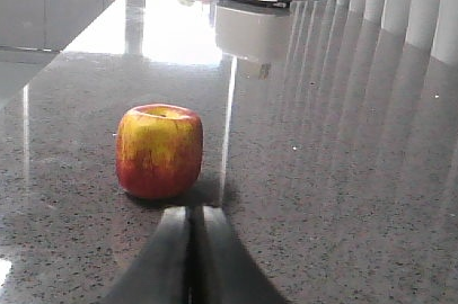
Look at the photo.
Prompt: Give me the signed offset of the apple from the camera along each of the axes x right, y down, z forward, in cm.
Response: (-2.5, 3.0, 40.5)

